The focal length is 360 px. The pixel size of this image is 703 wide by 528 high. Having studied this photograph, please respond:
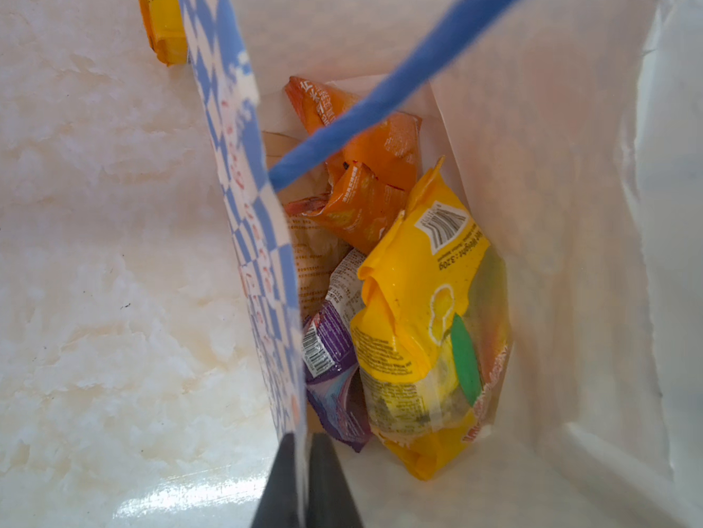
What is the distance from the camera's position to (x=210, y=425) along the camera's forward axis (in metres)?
0.321

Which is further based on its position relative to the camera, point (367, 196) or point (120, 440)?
point (120, 440)

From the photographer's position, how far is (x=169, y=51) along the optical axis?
0.317m

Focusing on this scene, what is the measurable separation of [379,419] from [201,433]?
190mm

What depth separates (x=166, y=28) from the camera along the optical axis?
301 millimetres

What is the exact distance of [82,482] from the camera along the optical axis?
291 mm

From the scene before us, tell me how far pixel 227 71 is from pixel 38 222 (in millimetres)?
380

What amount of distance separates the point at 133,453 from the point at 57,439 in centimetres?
6.8

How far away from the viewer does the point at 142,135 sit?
0.341m

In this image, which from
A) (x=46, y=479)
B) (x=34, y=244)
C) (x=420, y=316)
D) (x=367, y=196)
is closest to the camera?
(x=420, y=316)

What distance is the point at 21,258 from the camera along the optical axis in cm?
30.2

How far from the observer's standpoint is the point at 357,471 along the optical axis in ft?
0.861

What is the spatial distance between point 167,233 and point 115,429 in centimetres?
17.5

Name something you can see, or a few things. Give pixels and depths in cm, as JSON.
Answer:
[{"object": "yellow packet", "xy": [423, 330], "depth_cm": 20.5}]

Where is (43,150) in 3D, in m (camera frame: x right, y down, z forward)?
(-0.315, -0.108, 0.318)

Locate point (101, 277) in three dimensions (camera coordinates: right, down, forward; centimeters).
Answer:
(-24.3, 1.3, 31.6)

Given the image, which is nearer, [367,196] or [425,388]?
[425,388]

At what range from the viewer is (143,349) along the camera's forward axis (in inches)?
12.44
